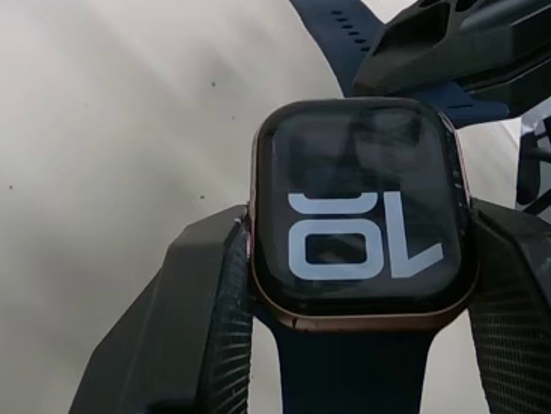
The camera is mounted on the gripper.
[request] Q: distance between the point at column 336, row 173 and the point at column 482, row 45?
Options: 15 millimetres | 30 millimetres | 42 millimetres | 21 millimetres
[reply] 42 millimetres
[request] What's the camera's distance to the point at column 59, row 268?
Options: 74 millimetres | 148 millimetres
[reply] 148 millimetres
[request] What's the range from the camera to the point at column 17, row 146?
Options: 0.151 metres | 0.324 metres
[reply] 0.151 metres
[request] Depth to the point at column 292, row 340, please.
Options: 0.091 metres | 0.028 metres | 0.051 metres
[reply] 0.091 metres
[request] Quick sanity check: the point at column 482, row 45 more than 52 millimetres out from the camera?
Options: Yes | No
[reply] Yes
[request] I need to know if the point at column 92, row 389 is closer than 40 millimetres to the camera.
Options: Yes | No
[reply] No
